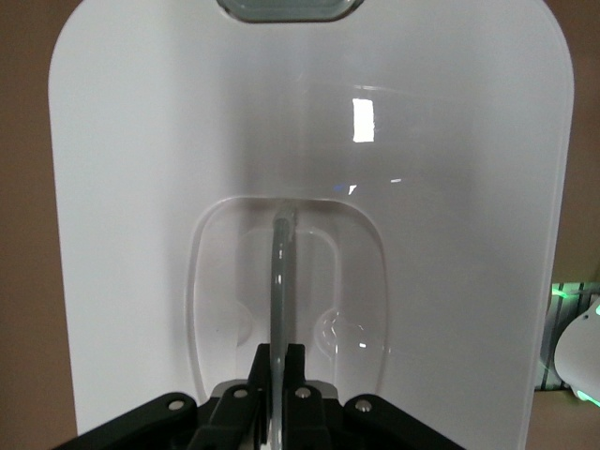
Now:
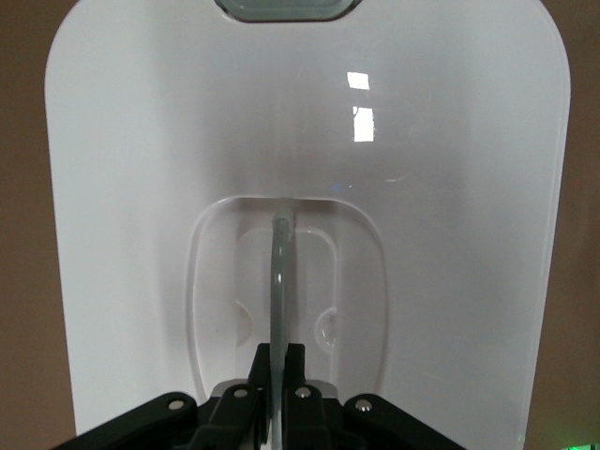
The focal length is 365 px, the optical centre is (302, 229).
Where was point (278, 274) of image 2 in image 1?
moved
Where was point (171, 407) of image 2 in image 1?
on the gripper
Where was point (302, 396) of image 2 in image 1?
on the gripper
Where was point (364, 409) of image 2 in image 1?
on the gripper
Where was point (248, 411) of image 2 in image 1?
on the gripper
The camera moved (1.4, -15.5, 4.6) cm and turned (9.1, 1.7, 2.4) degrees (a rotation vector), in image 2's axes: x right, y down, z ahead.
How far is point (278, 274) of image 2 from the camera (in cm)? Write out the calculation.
Match in image 1: it moved, so can't triangulate
Depth ≈ 18.1 cm
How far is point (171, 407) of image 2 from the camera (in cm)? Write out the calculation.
Match in image 1: it moves with the camera, so can't triangulate
Depth ≈ 10.8 cm
